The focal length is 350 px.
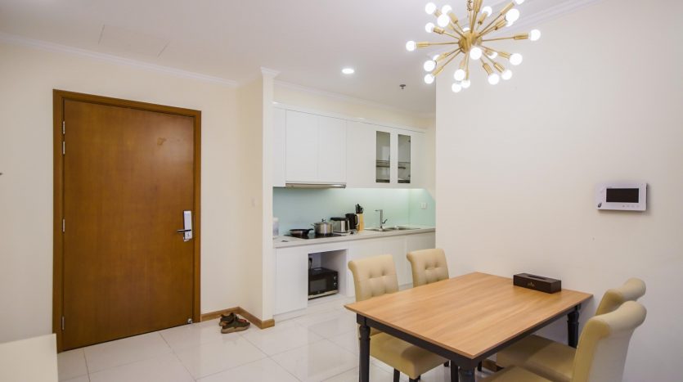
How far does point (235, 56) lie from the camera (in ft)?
10.9

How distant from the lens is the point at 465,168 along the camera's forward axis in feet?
9.89

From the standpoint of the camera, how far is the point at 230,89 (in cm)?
408

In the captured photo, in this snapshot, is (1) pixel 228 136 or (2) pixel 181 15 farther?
(1) pixel 228 136

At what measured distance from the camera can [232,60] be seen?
343 centimetres

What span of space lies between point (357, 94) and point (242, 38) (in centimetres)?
196

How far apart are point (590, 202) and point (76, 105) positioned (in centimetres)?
418

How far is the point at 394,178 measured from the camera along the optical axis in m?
5.24

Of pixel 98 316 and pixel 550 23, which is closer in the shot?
pixel 550 23

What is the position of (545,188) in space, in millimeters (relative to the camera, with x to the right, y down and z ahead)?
(1455, -18, 2531)

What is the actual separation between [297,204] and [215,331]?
1806mm

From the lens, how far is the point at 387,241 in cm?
482

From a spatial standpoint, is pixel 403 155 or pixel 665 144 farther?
pixel 403 155

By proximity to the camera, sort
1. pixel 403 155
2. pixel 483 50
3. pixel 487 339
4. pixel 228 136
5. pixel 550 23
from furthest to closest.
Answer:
pixel 403 155 > pixel 228 136 > pixel 550 23 > pixel 483 50 > pixel 487 339

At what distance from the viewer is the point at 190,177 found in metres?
3.80

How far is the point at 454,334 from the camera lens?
1.66m

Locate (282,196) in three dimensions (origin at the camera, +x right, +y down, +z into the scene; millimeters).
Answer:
(-760, 74, 4574)

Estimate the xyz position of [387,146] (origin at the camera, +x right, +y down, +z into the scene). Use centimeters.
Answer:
(66, -64, 513)

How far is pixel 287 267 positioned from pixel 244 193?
38.1 inches

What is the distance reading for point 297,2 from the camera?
2398 millimetres

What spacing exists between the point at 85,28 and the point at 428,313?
127 inches

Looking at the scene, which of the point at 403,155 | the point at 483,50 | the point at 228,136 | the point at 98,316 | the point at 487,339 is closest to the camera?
the point at 487,339

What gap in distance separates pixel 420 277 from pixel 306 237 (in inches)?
75.2
